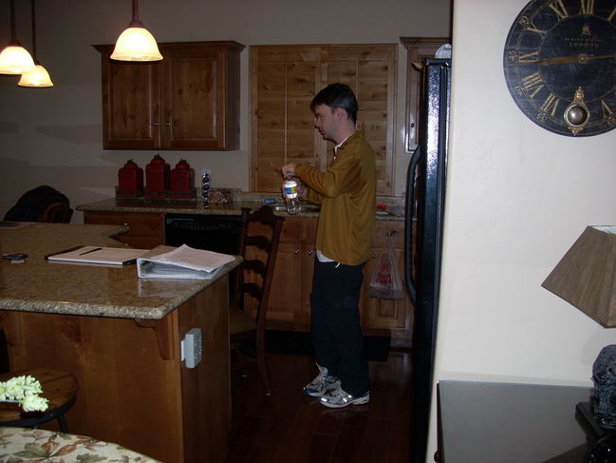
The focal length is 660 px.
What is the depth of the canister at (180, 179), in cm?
514.2
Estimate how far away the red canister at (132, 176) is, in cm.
517.4
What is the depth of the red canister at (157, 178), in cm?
515.4
